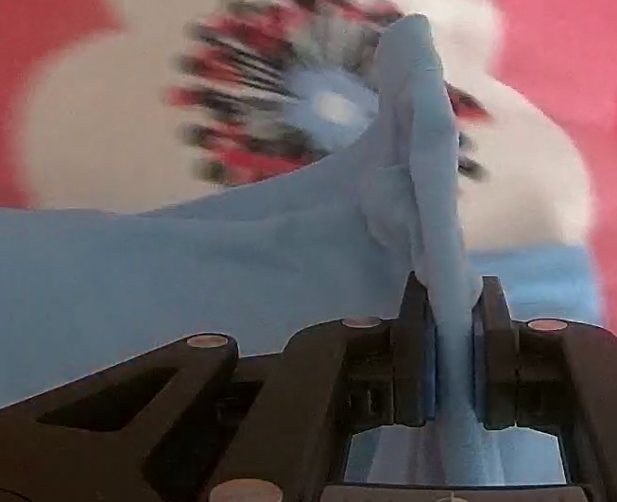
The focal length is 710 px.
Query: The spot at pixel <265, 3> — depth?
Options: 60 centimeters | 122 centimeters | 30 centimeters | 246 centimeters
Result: 30 centimeters
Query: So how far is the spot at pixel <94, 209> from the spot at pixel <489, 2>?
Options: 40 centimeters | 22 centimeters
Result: 22 centimeters
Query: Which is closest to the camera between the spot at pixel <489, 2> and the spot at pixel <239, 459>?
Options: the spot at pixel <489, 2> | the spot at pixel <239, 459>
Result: the spot at pixel <239, 459>
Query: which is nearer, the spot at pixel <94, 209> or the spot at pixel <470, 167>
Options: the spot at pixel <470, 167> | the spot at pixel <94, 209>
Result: the spot at pixel <94, 209>
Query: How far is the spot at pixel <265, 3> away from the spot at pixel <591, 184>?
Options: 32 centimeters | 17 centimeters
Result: 17 centimeters
